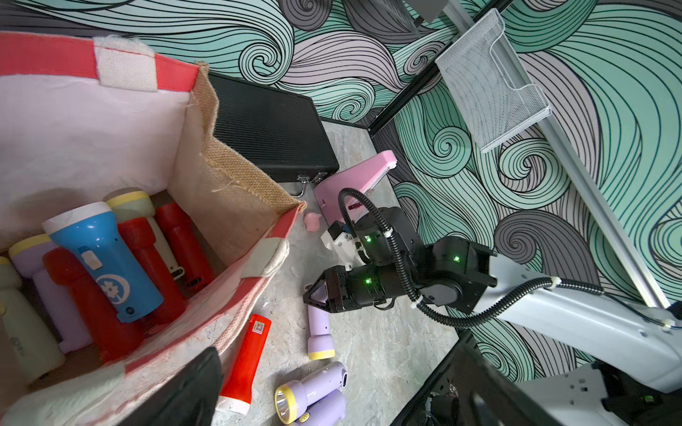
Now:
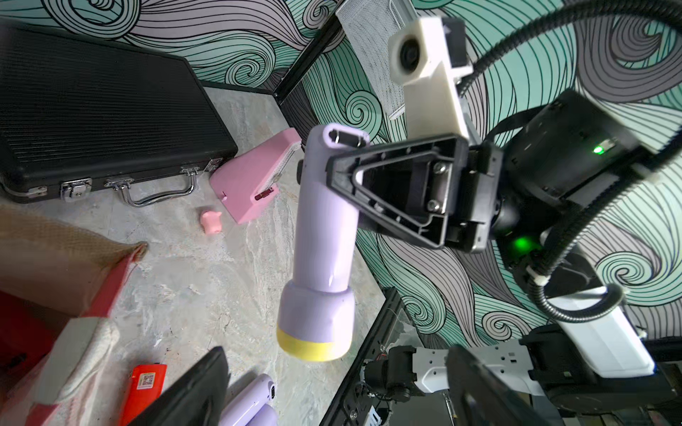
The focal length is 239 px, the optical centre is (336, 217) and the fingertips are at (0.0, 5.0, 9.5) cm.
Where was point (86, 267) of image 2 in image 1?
[267, 212]
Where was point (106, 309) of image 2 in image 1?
[284, 235]
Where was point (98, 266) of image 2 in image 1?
[275, 212]
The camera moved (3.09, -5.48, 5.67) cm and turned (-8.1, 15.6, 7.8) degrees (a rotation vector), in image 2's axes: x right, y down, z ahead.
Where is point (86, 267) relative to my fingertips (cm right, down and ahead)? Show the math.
In image 1: (267, 212)
Lens distortion: small
With the camera's turn undone = (267, 212) rotated by (8.1, -15.6, -7.8) degrees = (185, 191)
Shift in x = 185 − 86 = 99 px
Pixels from centre = 185 − 336 = -151 px
Depth = (focal length × move right − pixels from centre × move ahead) / shift = (239 × 3.09 − (-151) × 5.67) / 99 = (738.51 − (-856.17)) / 99 = 1594.68 / 99 = 16.1 cm
Right of the camera ≈ -16.9 cm
Down from the camera ≈ 3.1 cm
From the fingertips = (right, down, depth) − fingertips = (-16.9, 3.1, 16.1) − (0.0, 5.0, 9.5) = (-16.9, -1.9, 6.6) cm
Would the fingertips close on that exact spot? no
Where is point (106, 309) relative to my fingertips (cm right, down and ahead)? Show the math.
In image 1: (284, 235)
Lens distortion: small
With the camera's turn undone = (284, 235) rotated by (8.1, -15.6, -7.8) degrees = (211, 214)
Shift in x = 211 − 106 = 105 px
Pixels from centre = 211 − 336 = -125 px
Depth = (focal length × move right − pixels from centre × move ahead) / shift = (239 × 3.09 − (-125) × 5.67) / 105 = (738.51 − (-708.75)) / 105 = 1447.26 / 105 = 13.8 cm
Right of the camera ≈ -13.3 cm
Down from the camera ≈ 5.0 cm
From the fingertips = (right, down, depth) − fingertips = (-13.3, 5.0, 13.8) − (0.0, 5.0, 9.5) = (-13.3, 0.0, 4.3) cm
Would the fingertips close on that exact spot? no
